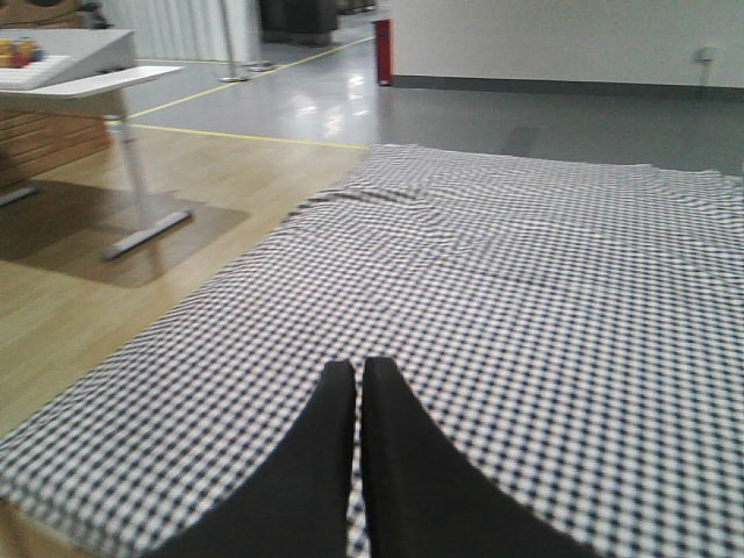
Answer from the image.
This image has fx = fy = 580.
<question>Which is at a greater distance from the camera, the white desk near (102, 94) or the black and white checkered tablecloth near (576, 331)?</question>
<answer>the white desk</answer>
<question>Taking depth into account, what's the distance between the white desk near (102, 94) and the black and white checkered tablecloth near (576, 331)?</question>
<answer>about 193.3 cm</answer>
